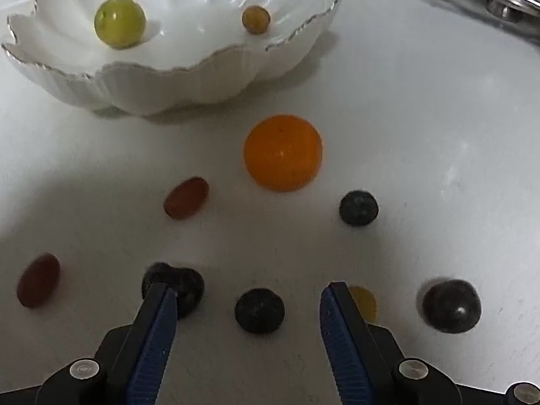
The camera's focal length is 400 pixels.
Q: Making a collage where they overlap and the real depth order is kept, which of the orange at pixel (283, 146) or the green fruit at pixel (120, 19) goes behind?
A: The green fruit
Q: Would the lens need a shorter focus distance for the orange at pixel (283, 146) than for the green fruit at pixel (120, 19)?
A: Yes
